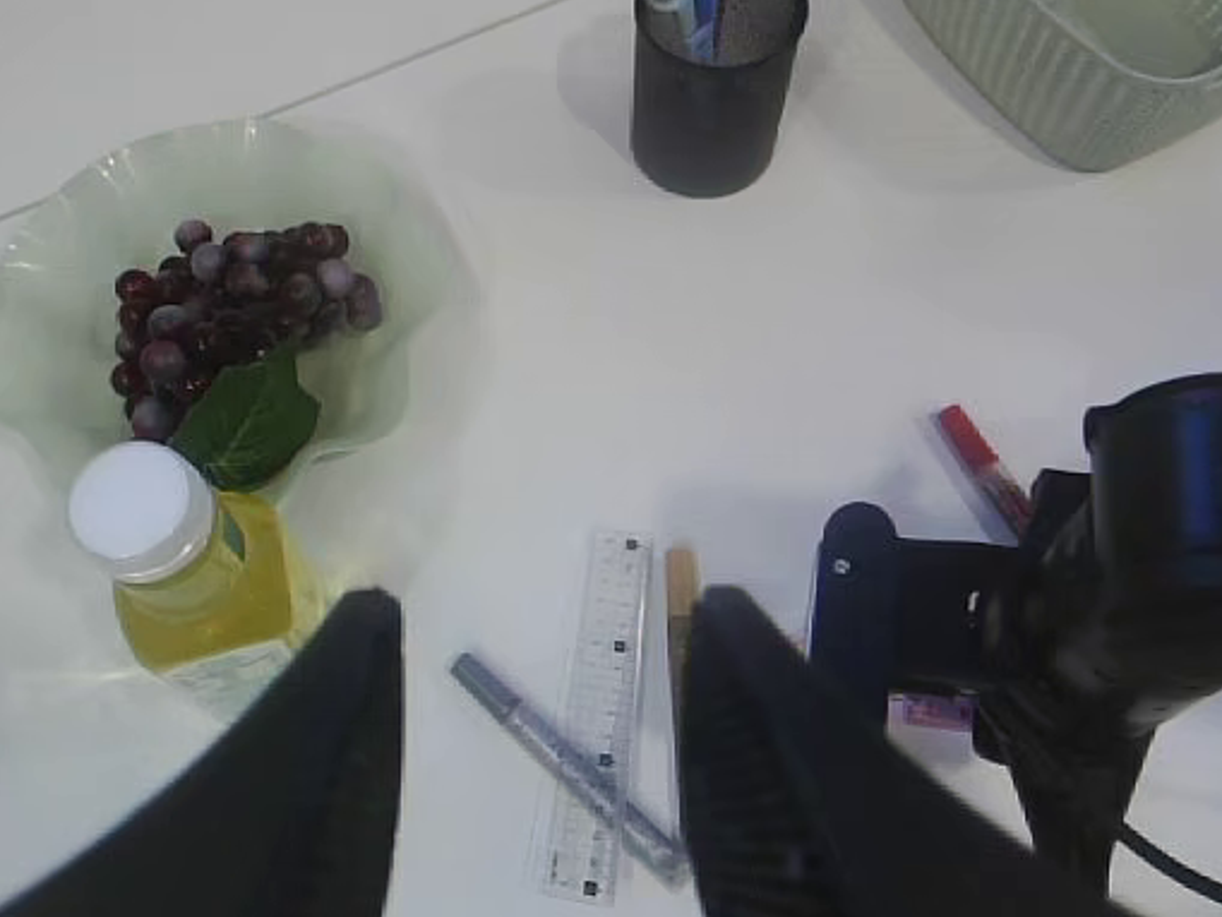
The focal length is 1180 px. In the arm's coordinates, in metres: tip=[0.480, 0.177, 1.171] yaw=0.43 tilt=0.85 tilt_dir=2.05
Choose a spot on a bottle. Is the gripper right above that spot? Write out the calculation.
Bottle: pixel (186, 579)
Where the gripper would land: (577, 899)
Gap right in the image ≈ -0.121 m
Gap up in the image ≈ 0.081 m
Image right, in the arm's axes = (cos(yaw), sin(yaw)) = (cos(0.43), sin(0.43)) = (0.909, 0.417)
Image up, in the arm's axes = (-sin(yaw), cos(yaw)) = (-0.417, 0.909)
Move = gap right * image right + gap up * image up = -0.121 * (0.909, 0.417) + 0.081 * (-0.417, 0.909) = (-0.144, 0.023) m
New position = tip + move = (0.480, 0.177) + (-0.144, 0.023) = (0.336, 0.200) m
Length of the move = sqrt((-0.144)^2 + 0.023^2) = 0.146 m
Lined up (within 0.02 m)? 0.146 >= 0.02, so no
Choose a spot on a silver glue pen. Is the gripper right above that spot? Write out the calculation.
Silver glue pen: pixel (555, 745)
Where the gripper would land: (577, 899)
Gap right in the image ≈ -0.008 m
Gap up in the image ≈ 0.059 m
Image right, in the arm's axes = (cos(yaw), sin(yaw)) = (cos(0.43), sin(0.43)) = (0.909, 0.417)
Image up, in the arm's axes = (-sin(yaw), cos(yaw)) = (-0.417, 0.909)
Move = gap right * image right + gap up * image up = -0.008 * (0.909, 0.417) + 0.059 * (-0.417, 0.909) = (-0.032, 0.050) m
New position = tip + move = (0.480, 0.177) + (-0.032, 0.050) = (0.448, 0.227) m
Length of the move = sqrt((-0.032)^2 + 0.050^2) = 0.059 m
Lined up (within 0.02 m)? 0.059 >= 0.02, so no
